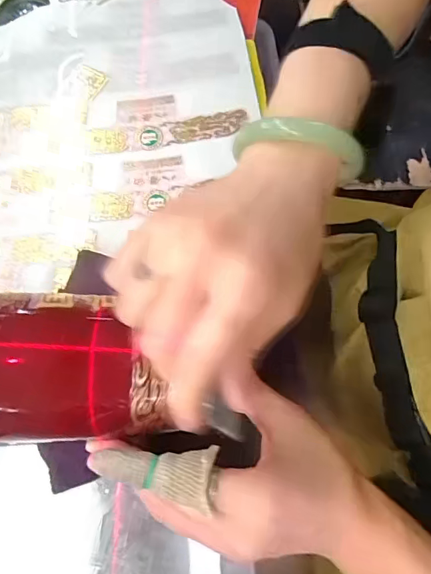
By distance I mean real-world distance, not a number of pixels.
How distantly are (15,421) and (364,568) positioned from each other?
0.21 metres

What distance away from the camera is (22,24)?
17.07 inches

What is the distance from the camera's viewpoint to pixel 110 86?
0.41m

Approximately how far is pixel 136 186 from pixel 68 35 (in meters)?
0.19

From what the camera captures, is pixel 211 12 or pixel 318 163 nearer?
pixel 318 163

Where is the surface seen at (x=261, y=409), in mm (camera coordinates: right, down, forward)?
(26, 72, 279)

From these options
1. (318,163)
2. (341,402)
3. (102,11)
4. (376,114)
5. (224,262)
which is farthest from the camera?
(376,114)

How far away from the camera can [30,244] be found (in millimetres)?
376

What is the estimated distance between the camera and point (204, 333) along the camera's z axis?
7.60 inches

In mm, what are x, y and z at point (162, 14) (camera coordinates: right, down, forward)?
(-55, -288, 438)

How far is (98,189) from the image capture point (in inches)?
15.21

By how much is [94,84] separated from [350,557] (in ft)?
1.38

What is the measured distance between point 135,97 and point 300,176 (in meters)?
0.25

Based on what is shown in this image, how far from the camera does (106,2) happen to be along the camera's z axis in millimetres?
444

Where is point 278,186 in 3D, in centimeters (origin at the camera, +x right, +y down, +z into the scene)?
(3.2, -5.2, 22.9)

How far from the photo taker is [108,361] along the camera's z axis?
0.24 m

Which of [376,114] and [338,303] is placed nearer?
[338,303]

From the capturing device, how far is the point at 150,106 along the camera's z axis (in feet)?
1.33

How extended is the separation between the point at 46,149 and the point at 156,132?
105 millimetres

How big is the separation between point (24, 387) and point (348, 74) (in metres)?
0.26

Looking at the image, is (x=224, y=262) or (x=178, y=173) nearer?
(x=224, y=262)

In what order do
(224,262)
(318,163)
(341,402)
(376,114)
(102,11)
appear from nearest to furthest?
(224,262)
(318,163)
(341,402)
(102,11)
(376,114)

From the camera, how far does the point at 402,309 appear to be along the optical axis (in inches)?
14.05
